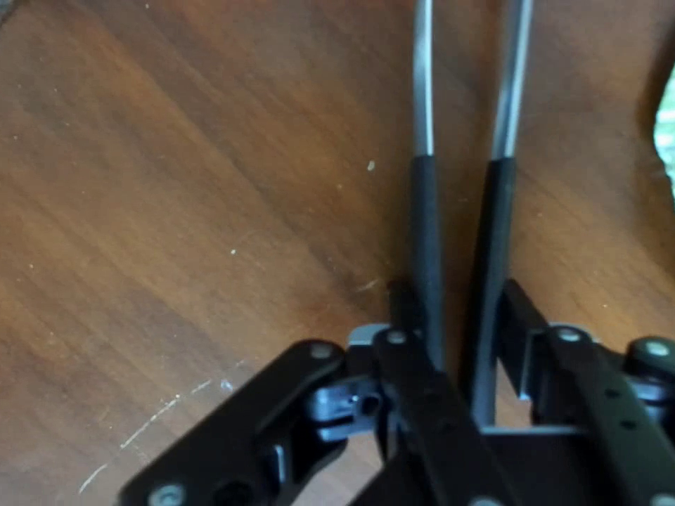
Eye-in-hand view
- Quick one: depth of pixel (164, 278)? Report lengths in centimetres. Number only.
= 17.8
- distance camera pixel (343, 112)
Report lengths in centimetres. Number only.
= 17.1
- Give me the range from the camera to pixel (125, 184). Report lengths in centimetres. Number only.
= 17.6
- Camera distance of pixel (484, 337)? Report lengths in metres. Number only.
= 0.160
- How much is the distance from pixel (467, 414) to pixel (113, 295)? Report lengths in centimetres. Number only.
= 13.4
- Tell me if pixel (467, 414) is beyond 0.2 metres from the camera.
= no
